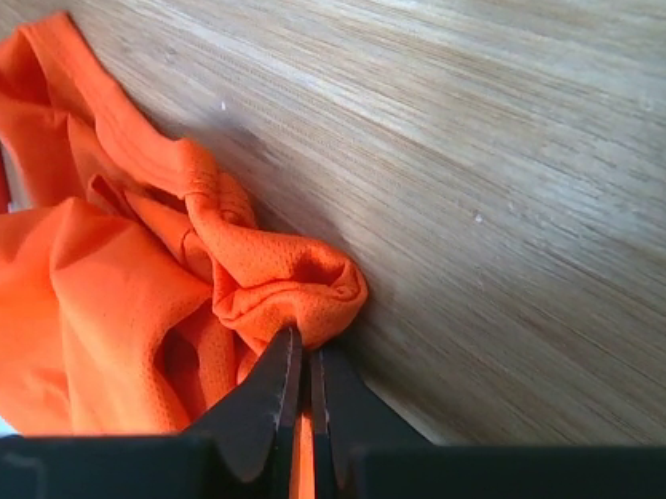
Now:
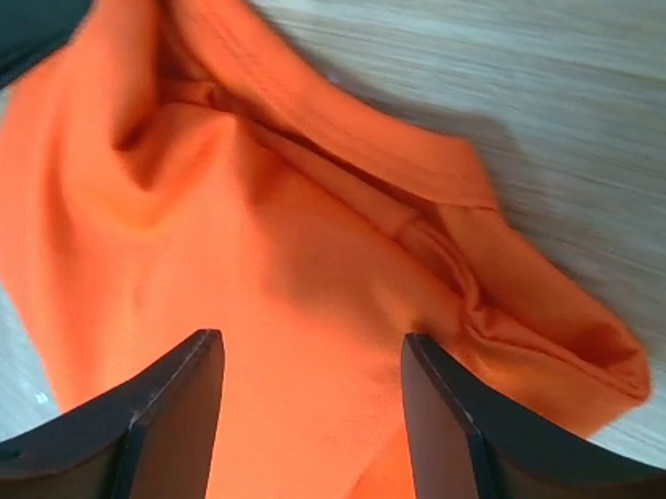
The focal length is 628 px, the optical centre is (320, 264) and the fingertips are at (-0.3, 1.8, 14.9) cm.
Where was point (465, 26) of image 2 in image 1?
[300, 71]
